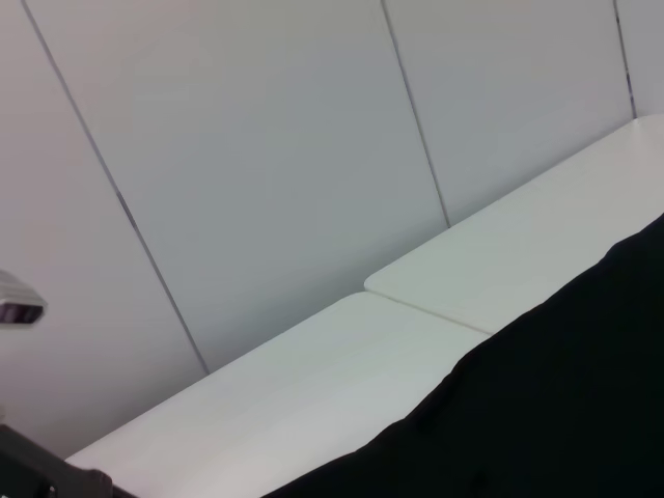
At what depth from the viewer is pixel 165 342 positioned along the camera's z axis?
777mm

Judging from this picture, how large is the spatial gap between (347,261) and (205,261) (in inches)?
7.73

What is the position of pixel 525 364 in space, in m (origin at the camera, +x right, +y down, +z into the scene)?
(0.156, 0.094, 0.524)

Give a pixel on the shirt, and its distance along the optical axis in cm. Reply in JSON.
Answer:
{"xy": [560, 416], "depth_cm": 45.4}

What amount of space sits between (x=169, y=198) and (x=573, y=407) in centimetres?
49.8

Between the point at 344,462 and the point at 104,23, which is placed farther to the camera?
the point at 104,23

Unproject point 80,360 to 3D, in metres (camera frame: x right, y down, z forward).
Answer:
(-0.299, 0.127, 0.738)

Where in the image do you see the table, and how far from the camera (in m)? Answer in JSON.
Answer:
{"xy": [342, 363], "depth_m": 0.644}

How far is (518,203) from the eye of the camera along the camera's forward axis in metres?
0.88

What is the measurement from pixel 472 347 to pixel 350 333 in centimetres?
15.8

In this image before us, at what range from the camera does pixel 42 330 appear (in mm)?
712

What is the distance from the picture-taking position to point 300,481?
0.47 metres

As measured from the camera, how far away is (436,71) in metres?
0.86

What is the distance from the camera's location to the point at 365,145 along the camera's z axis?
84.1 cm

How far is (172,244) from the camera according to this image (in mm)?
756

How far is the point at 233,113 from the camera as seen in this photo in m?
0.76

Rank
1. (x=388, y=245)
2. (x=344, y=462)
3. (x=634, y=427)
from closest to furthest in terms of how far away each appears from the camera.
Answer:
(x=634, y=427), (x=344, y=462), (x=388, y=245)

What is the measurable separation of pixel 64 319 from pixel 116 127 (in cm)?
22.5

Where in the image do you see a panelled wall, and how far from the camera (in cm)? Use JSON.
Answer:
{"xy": [260, 156], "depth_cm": 78.1}

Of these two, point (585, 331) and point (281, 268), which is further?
point (281, 268)
